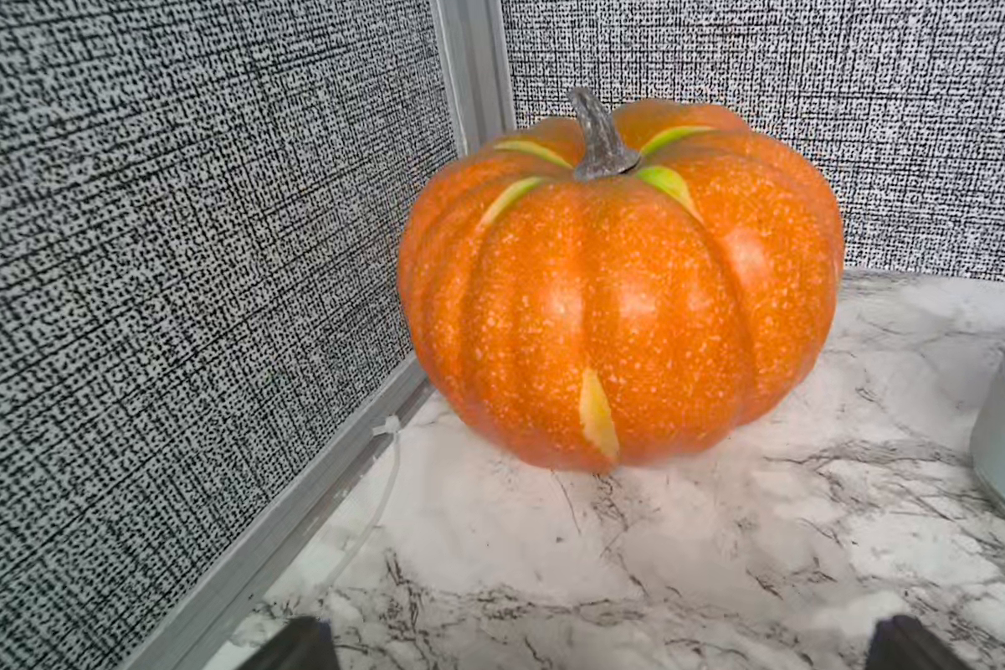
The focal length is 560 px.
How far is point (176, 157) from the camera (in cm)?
27.0
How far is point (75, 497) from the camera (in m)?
0.245
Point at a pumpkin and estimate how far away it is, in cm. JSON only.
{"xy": [620, 253], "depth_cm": 20.6}
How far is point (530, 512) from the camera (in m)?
0.262
